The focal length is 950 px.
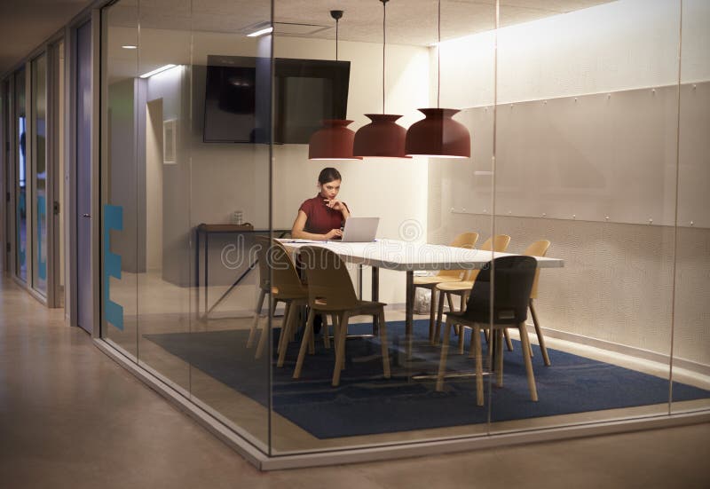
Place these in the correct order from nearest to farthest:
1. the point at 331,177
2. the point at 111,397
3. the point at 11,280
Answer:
the point at 331,177 → the point at 111,397 → the point at 11,280

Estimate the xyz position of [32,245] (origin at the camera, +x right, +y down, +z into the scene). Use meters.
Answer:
(-3.92, 0.01, 11.55)

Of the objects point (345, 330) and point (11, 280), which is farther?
point (11, 280)

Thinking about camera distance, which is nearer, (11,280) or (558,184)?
(558,184)

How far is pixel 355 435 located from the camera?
4.75m

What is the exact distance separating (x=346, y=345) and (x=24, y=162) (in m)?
8.59

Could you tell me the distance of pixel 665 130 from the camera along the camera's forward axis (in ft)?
17.7

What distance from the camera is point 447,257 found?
4793mm

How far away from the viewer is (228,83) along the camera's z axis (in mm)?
4980

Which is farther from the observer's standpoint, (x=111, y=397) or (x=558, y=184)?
(x=111, y=397)

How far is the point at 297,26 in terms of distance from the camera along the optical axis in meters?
4.54

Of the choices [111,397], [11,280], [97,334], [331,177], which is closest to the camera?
[331,177]

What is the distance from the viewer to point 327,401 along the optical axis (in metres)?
4.71

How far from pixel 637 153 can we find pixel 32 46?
24.4 ft

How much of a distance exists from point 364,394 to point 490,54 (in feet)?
6.04

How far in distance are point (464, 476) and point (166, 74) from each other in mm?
3228

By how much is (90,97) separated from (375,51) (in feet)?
14.1

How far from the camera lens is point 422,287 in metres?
4.74

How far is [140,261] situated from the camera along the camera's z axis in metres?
6.71

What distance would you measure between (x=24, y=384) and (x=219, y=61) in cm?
270

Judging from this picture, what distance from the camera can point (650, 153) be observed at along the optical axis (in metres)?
5.34

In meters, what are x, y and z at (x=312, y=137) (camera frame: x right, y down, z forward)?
(-0.20, -0.51, 4.50)

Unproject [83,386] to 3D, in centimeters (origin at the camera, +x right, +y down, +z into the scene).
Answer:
(-180, 94, 630)
